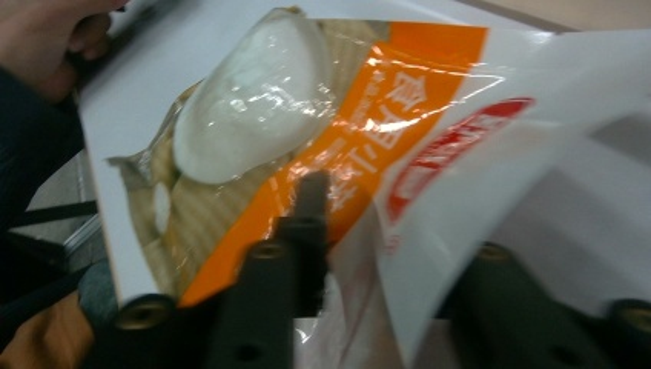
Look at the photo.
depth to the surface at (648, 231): 0.090m
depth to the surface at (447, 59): 0.124m
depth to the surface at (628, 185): 0.096m
